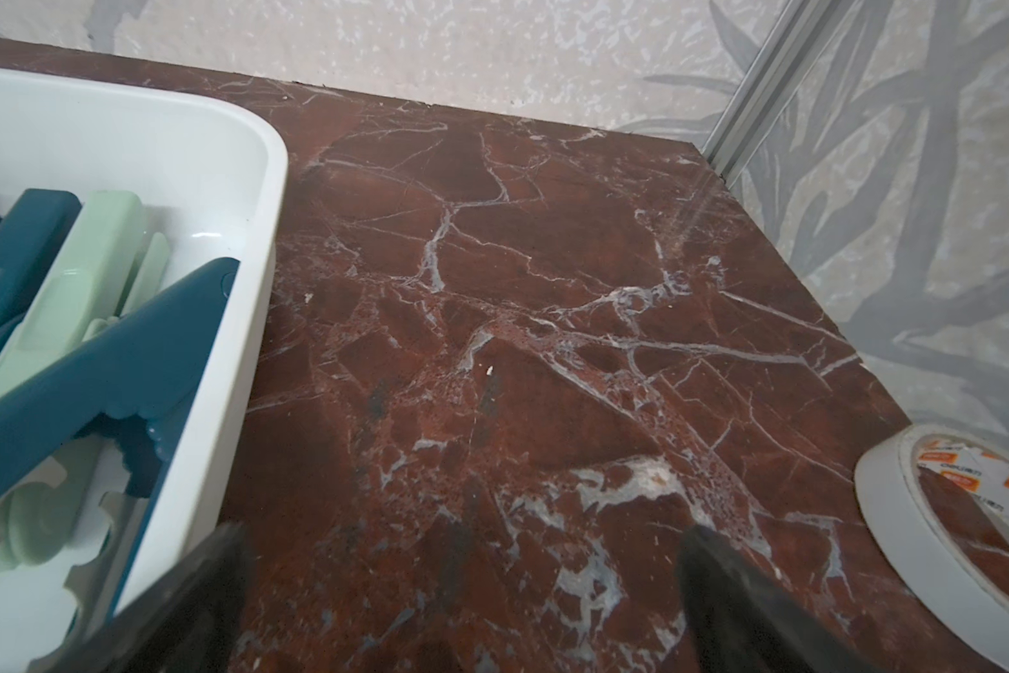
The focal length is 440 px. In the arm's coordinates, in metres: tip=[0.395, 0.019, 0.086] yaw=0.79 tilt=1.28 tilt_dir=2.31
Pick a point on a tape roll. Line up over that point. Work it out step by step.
Tape roll: at (952, 603)
Going straight down, the gripper lands at: (426, 630)
Offset right in the picture ≈ 0.214 m
Offset up in the picture ≈ 0.015 m
Picture right, in the arm's axes = (cos(yaw), sin(yaw)) = (cos(0.79), sin(0.79)) = (0.704, 0.710)
Picture up, in the arm's axes = (-sin(yaw), cos(yaw)) = (-0.710, 0.704)
Move = offset right × picture right + offset up × picture up = 0.214 × (0.704, 0.710) + 0.015 × (-0.710, 0.704) = (0.140, 0.162) m
Goal = tip + move = (0.395, 0.019) + (0.140, 0.162) = (0.535, 0.181) m
Length of the move = √(0.140² + 0.162²) = 0.214 m
Already lined up (within 0.02 m)? 0.214 ≥ 0.02, so no
